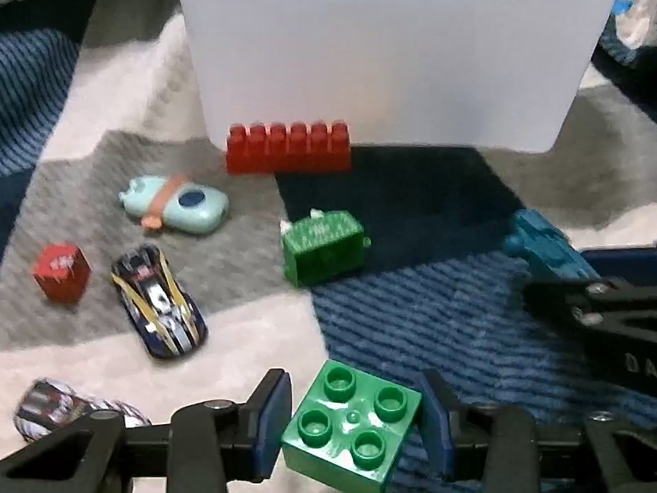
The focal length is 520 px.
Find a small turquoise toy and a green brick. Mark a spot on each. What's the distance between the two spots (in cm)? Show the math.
Small turquoise toy: pixel (172, 201), depth ≈ 26.6 cm
Green brick: pixel (346, 434), depth ≈ 13.0 cm
Offset in the image plane ≈ 12.2 cm
Depth offset = 26.6 - 13.0 = 13.6 cm
Distance = √(offset in the image plane² + depth offset²) = √(12.2² + 13.6²) = 18.3 cm
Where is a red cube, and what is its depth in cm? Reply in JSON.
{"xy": [60, 270], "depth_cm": 22.0}
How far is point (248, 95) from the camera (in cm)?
28.7
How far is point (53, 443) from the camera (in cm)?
8.0
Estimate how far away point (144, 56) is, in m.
0.367
